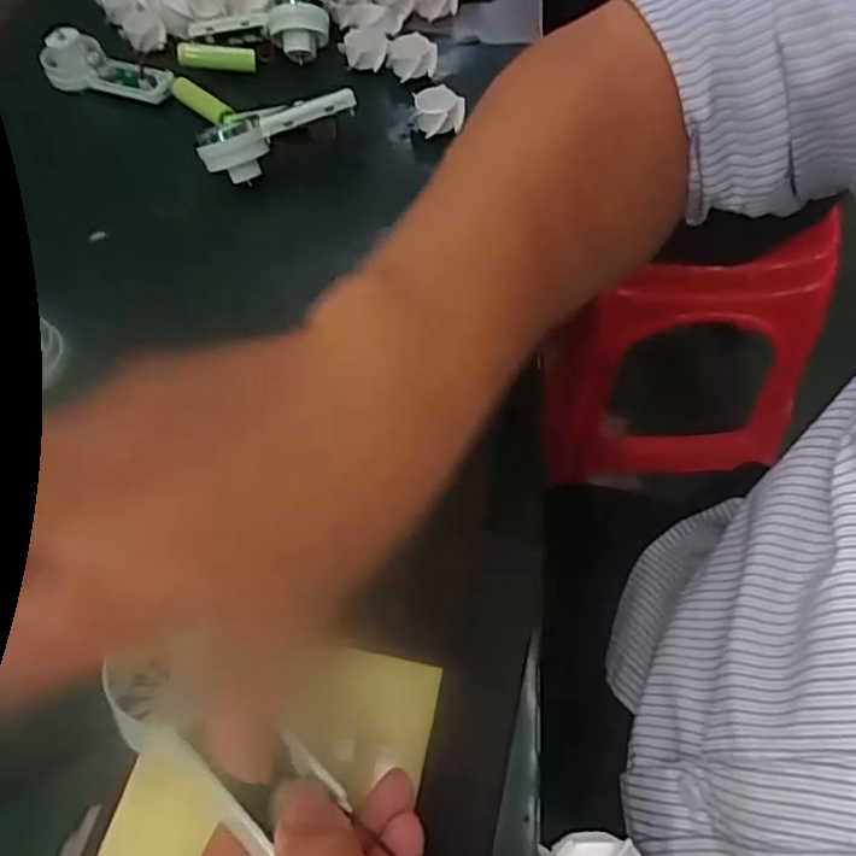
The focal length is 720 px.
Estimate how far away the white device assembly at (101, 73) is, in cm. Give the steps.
Edges: (44, 39), (169, 96)
Physical size ≈ 8.9 cm
Apparent size = √((169 − 44)² + (96 − 39)²) = 137 px
Distance from the camera = focal length × physical size ÷ apparent size = 720 × 8.9 ÷ 137 = 46.8 cm
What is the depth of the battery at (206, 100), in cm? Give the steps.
Edges: (174, 78), (232, 115)
Physical size ≈ 4.4 cm
Apparent size = √((232 − 174)² + (115 − 78)²) = 69 px
Distance from the camera = focal length × physical size ÷ apparent size = 720 × 4.4 ÷ 69 = 45.9 cm
